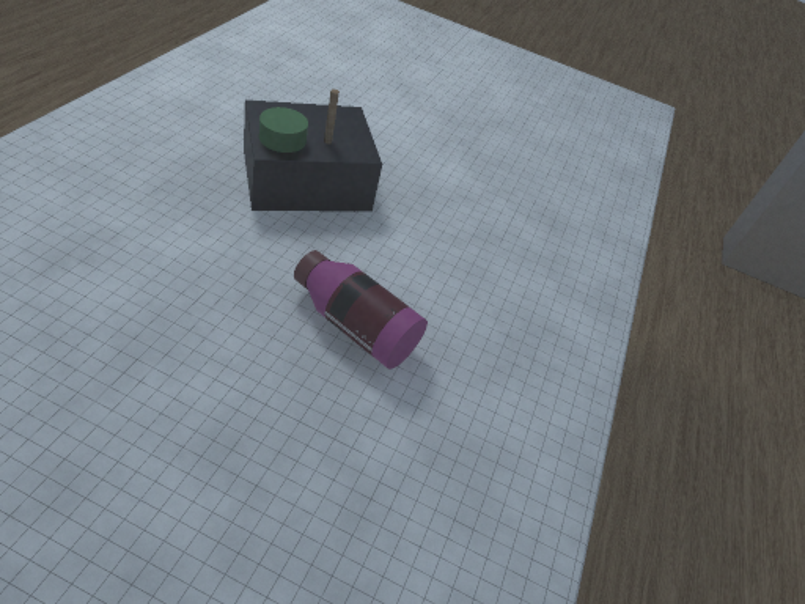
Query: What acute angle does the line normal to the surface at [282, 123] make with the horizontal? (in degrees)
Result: ~89°.
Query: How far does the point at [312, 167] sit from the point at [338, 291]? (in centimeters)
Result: ~14.5 cm.
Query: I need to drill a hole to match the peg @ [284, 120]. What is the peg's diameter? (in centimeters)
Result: ~4.2 cm.
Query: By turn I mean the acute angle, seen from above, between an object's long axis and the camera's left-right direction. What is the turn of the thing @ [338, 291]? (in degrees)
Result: ~40°.
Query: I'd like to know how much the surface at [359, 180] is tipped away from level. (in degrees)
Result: ~90°.
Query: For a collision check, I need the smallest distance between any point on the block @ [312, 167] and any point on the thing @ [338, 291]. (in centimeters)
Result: ~8.9 cm.
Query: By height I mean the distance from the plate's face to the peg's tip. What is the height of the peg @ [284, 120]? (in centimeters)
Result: ~1.9 cm.
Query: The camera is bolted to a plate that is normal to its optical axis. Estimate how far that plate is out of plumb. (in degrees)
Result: ~45°.
